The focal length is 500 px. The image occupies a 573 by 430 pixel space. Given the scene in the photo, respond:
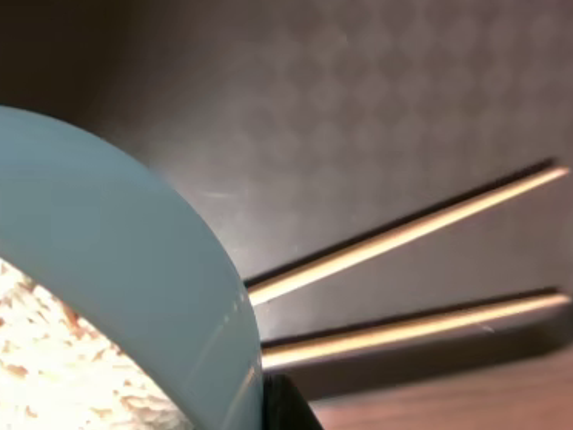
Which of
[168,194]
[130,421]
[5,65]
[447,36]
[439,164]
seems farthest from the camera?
[439,164]

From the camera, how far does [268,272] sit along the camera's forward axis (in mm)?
216

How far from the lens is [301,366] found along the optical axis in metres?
0.239

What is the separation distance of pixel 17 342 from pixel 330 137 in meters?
0.130

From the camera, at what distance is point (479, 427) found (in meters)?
0.297

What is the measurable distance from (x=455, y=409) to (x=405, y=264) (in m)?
0.109

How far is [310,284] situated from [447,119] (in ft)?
0.294

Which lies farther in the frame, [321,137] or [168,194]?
[321,137]

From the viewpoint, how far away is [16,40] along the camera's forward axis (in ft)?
0.509

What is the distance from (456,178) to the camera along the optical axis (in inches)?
8.67

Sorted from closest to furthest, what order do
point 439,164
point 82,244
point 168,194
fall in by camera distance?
point 82,244, point 168,194, point 439,164

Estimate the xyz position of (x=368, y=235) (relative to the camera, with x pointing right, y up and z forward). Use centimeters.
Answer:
(3.5, -0.9, 22.1)

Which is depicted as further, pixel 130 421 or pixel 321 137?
pixel 321 137

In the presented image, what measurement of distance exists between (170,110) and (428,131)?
104mm

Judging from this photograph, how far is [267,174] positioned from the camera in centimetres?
19.7

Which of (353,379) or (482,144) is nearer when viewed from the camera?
(482,144)

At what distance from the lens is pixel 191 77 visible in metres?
0.175

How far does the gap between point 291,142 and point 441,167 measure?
6.7 centimetres

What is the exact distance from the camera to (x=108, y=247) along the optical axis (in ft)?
0.230

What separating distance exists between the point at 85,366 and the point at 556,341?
0.243 metres

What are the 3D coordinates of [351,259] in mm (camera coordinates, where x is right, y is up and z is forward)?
(28, -20, 223)

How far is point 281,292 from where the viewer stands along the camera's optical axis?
0.221m

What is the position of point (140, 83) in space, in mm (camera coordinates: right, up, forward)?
(-51, 45, 171)
